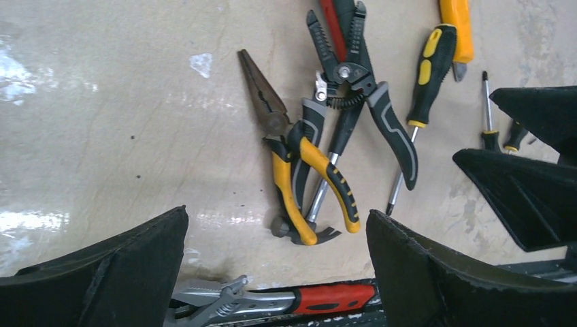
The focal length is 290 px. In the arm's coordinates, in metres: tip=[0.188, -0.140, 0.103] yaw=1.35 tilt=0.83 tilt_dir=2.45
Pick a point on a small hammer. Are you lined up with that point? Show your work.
Small hammer: pixel (318, 202)
Spot straight below the gripper: (228, 182)
Offset right in the image ≈ 0.077 m
Offset up in the image ≈ -0.022 m
Image right, in the arm's axes = (cos(yaw), sin(yaw)) = (cos(1.35), sin(1.35)) = (0.219, 0.976)
Image up, in the arm's axes = (-sin(yaw), cos(yaw)) = (-0.976, 0.219)
Move = offset right × image right + offset up × image up = 0.077 × (0.219, 0.976) + (-0.022) × (-0.976, 0.219) = (0.038, 0.070) m
Target = tip + move = (0.188, -0.140) + (0.038, 0.070) = (0.226, -0.070) m
Length of the move = √(0.038² + 0.070²) = 0.080 m
Lined up (within 0.02 m)? 0.080 ≥ 0.02, so no
